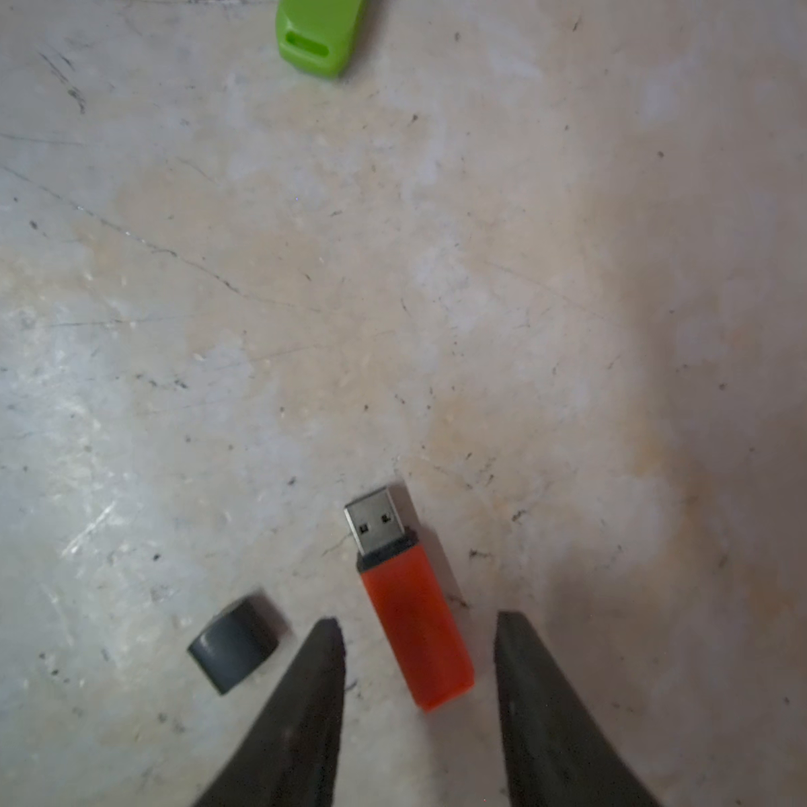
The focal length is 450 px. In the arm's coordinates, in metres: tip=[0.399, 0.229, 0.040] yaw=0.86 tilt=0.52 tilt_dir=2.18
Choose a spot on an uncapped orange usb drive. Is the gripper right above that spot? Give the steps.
Uncapped orange usb drive: pixel (418, 647)
Where the gripper would land: (406, 614)
Error right in the image ≈ 0.004 m
Error up in the image ≈ -0.007 m
Image right, in the arm's axes = (cos(yaw), sin(yaw)) = (cos(0.86), sin(0.86)) = (0.652, 0.758)
Image up, in the arm's axes = (-sin(yaw), cos(yaw)) = (-0.758, 0.652)
Move = error right × image right + error up × image up = 0.004 × (0.652, 0.758) + (-0.007) × (-0.758, 0.652) = (0.008, -0.002) m
Target = tip + move = (0.399, 0.229) + (0.008, -0.002) = (0.407, 0.227) m
Distance to move = √(0.008² + (-0.002)²) = 0.008 m
Lined up (within 0.02 m)? 0.008 < 0.02, so yes
